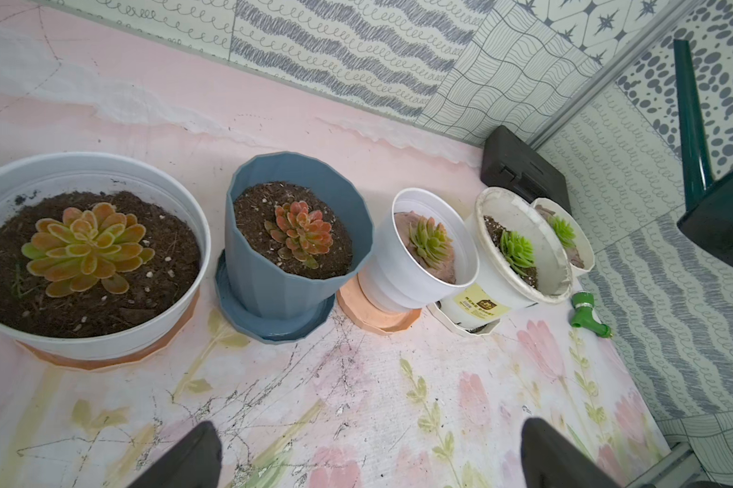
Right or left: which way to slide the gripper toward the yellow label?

Right

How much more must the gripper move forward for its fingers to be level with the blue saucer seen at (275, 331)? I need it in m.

~0.210 metres

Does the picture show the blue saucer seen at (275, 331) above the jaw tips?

Yes

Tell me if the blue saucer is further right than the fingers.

No

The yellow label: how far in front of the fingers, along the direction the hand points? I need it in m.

~0.297 metres

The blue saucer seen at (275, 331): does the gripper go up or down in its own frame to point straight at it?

Down

